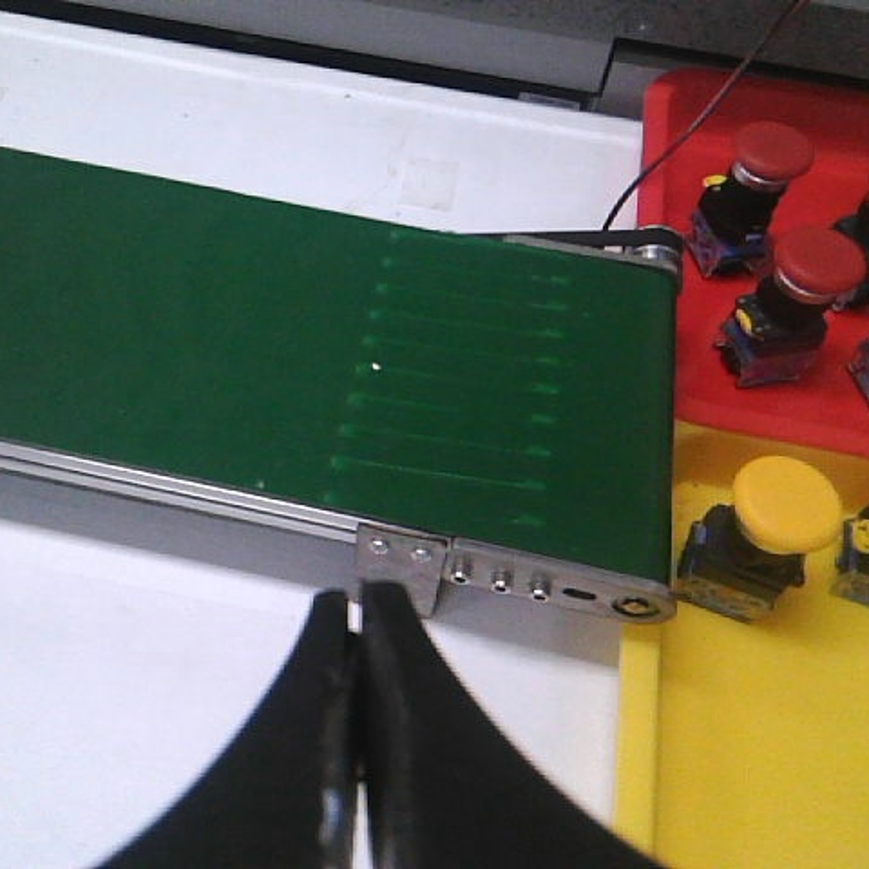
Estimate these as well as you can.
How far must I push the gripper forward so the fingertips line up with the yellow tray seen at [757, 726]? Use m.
0.187 metres.
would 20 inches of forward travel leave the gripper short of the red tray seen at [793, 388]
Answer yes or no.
No.
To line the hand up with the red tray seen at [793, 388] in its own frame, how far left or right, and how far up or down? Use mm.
The alignment correction needed for the red tray seen at [793, 388] in the gripper's own frame is 210 millimetres to the right and 71 millimetres down.
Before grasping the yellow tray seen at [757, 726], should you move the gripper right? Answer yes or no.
Yes.
